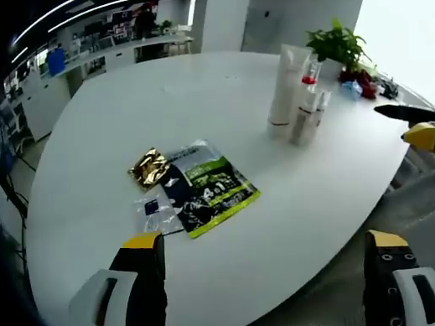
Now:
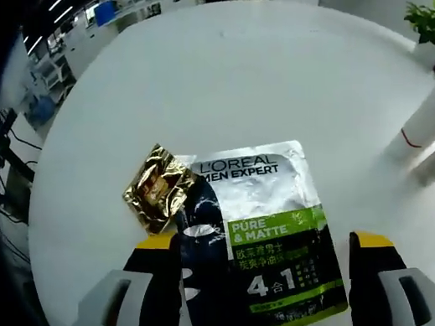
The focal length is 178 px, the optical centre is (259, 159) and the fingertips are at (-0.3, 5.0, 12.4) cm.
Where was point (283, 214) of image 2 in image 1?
[207, 162]
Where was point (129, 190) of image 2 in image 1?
[132, 169]
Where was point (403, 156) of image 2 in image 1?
[278, 133]
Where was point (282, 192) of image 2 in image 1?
[205, 156]
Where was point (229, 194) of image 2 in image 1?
[182, 163]
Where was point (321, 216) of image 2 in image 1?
[224, 159]
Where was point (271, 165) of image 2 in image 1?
[198, 148]
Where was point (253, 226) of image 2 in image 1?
[196, 170]
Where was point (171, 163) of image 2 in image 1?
[159, 157]
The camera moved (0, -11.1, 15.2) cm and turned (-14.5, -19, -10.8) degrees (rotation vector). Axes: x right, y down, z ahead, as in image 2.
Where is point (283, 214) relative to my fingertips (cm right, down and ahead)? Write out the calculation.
Same point in image 1: (207, 162)
Lens distortion: small
With the camera's turn undone = (207, 162) rotated by (14.5, 19, 10.8) degrees = (271, 112)
Shift in y = 112 - 214 = -102 px
Pixels from centre = 112 - 159 = -47 px
Depth = (focal length * move down - pixels from centre * move ahead) / shift = (178 * (-11.1) - (-47) * 15.2) / (-102) = (-1975.8 - (-714.4)) / (-102) = -1261.4 / (-102) = 12.4 cm
Right of the camera = (x - centre x) * depth / focal length = (283 - 259) * 12.4 / 178 = 1.7 cm
Down from the camera = (y - centre y) * depth / focal length = (214 - 159) * 12.4 / 178 = 3.8 cm
Offset = (right, down, depth) - fingertips = (1.7, 3.8, 12.4) - (-0.3, 5.0, 12.4) = (2.0, -1.2, 0.0) cm
Between the fingers? maybe
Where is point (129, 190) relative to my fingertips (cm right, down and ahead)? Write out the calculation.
Same point in image 1: (132, 169)
Lens distortion: too large to triangulate
Estimated depth ~ 13.3 cm
Right of the camera ~ -12.4 cm
Down from the camera ~ 2.9 cm
Offset = (right, down, depth) - fingertips = (-12.4, 2.9, 13.3) - (-0.3, 5.0, 12.4) = (-12.1, -2.1, 0.9) cm
Between the fingers? no
